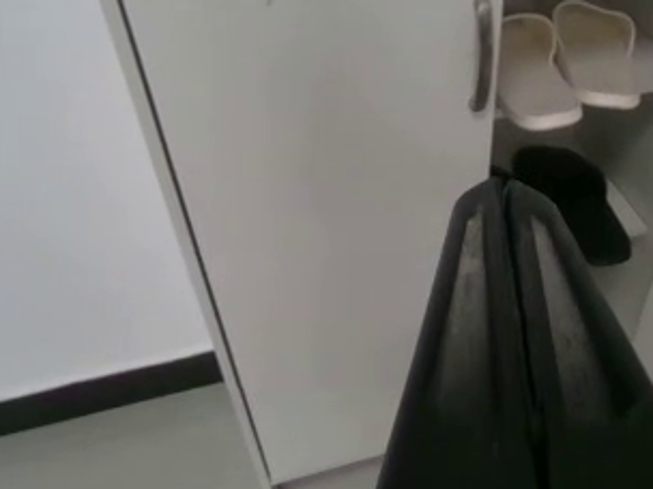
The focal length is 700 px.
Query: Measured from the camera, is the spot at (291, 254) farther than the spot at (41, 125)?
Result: Nope
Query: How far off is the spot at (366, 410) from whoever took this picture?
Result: About 28.1 inches from the camera.
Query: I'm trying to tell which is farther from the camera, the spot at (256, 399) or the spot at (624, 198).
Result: The spot at (624, 198) is more distant.
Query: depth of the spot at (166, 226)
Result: 33.1 inches.
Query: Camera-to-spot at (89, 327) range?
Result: 36.4 inches or so.
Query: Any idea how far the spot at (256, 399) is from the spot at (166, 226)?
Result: My estimate is 10.8 inches.
